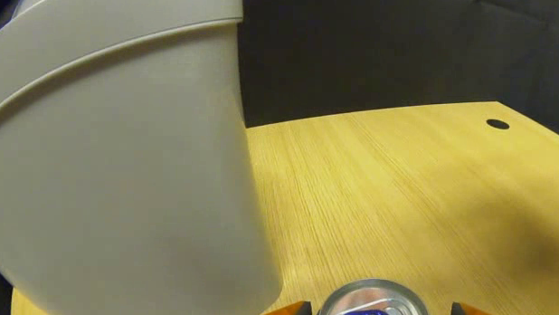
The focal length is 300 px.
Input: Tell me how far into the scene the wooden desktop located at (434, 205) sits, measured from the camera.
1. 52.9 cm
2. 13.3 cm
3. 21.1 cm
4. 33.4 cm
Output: 4. 33.4 cm
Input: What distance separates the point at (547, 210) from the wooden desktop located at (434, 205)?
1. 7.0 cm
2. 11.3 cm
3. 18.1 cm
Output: 3. 18.1 cm
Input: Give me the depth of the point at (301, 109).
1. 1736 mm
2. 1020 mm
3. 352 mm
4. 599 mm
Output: 4. 599 mm
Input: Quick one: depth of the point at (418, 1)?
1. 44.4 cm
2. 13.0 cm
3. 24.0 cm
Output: 1. 44.4 cm
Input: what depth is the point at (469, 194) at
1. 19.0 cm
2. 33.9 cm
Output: 2. 33.9 cm
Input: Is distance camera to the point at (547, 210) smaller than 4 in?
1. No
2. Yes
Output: 1. No
